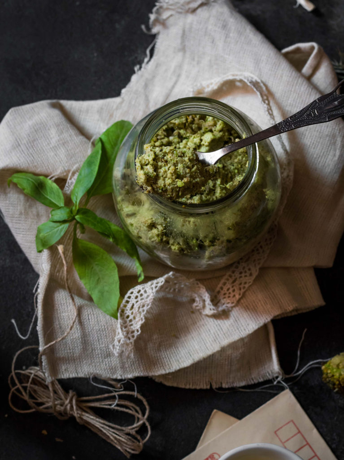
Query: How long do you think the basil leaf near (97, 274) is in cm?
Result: about 6.4 cm
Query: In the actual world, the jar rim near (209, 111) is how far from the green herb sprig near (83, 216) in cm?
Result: about 11.1 cm
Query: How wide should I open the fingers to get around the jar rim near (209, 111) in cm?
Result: about 7.6 cm
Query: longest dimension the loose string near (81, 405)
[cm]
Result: about 11.4 cm
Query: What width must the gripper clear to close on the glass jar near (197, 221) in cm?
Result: about 10.6 cm
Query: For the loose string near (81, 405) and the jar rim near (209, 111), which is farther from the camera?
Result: the loose string
